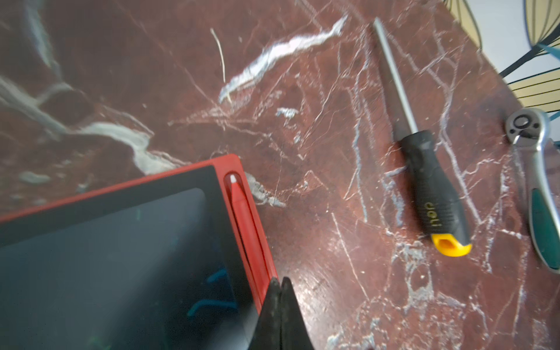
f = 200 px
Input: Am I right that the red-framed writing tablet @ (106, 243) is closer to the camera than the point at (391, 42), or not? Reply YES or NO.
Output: YES
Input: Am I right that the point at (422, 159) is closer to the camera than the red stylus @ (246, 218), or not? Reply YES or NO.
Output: NO
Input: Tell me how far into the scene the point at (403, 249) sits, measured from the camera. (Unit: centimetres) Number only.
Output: 14.8
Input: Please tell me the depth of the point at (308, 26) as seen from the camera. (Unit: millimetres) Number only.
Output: 152
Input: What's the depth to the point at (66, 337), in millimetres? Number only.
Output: 85
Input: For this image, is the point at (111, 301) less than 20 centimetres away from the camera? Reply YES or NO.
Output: YES
